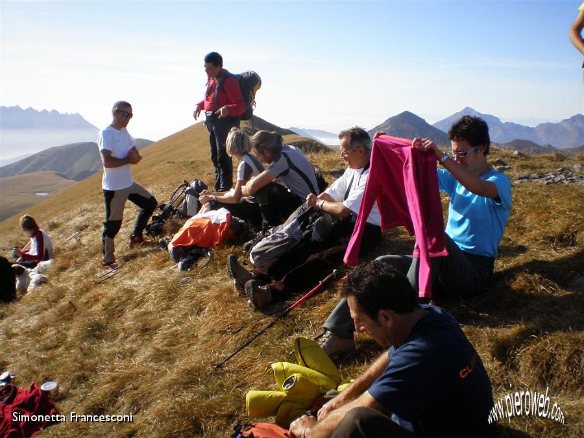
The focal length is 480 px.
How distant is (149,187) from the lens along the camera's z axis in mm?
16500

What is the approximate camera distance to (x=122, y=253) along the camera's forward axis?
999 cm

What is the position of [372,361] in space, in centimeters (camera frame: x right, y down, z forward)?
(79, 139, 466)

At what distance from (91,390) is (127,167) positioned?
15.3 ft

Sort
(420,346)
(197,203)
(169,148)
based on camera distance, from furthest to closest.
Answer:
1. (169,148)
2. (197,203)
3. (420,346)

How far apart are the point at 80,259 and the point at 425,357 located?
385 inches

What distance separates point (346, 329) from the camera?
15.4ft

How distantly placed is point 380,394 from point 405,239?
4.48 meters

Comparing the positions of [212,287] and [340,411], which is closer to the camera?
[340,411]

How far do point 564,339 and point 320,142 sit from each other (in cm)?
1915

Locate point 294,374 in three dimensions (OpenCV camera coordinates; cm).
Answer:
(2, 132, 404)

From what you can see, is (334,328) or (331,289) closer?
(334,328)

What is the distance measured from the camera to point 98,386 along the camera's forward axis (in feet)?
18.7

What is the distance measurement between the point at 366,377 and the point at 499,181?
7.78 feet

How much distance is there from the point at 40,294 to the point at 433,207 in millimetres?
7923

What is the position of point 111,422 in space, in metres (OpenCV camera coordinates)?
(-1.92, 2.17, 5.06)

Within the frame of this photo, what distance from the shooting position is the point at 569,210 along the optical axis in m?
6.40

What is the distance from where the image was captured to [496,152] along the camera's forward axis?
12719 millimetres

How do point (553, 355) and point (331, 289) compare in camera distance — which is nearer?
point (553, 355)

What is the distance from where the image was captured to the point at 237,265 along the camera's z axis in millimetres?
6406

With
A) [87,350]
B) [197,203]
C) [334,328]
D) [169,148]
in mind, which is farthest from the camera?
[169,148]

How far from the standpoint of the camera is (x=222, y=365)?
531 cm

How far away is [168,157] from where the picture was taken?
36.3 metres
